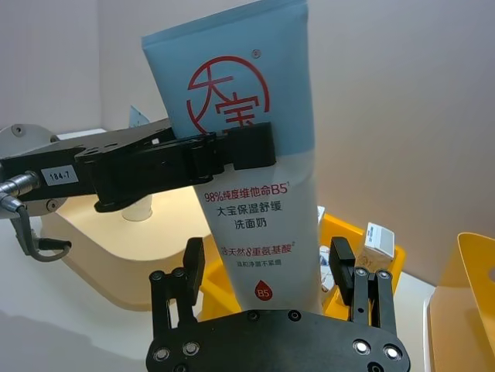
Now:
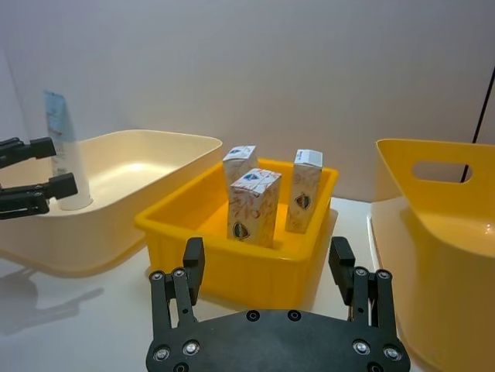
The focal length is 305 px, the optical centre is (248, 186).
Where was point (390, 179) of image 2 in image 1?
[473, 307]
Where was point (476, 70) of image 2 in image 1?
out of view
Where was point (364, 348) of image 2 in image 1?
on the gripper
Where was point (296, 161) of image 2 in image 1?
[367, 243]
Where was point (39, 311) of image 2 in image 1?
[95, 343]
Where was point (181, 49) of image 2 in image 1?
hidden
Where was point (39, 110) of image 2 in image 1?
[118, 98]
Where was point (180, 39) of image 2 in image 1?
hidden
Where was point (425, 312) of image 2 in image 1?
out of view
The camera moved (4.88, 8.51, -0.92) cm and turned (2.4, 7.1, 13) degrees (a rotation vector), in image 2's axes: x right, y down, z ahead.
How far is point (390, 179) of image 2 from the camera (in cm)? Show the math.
Match in image 1: (473, 307)
Lens distortion: small
Without the rotation = (473, 307) rotated by (-2.4, -7.1, -13) degrees = (443, 265)
Disparity in y = 265 − 179 = 86 px
Pixels from centre = 265 − 186 = 79 px
Depth = (focal length × move down − pixels from centre × move ahead) / disparity = (305 × 8.51 − 79 × (-0.92)) / 86 = (2595.55 − (-72.68)) / 86 = 2668.23 / 86 = 31.0 cm
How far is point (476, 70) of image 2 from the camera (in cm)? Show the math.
Match in image 1: out of view, so can't triangulate
Depth ≈ 39.5 cm
